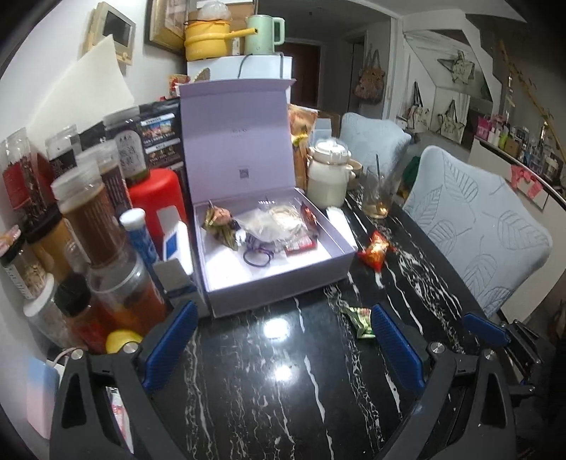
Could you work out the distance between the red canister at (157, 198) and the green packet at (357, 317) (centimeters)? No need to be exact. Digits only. 33
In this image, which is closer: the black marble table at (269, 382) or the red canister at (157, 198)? black marble table
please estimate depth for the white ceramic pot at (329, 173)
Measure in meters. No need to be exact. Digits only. 0.44
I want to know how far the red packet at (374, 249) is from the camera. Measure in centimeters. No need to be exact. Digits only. 36
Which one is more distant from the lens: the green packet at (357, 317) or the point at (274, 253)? point at (274, 253)
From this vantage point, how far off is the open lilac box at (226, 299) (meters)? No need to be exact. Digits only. 0.27
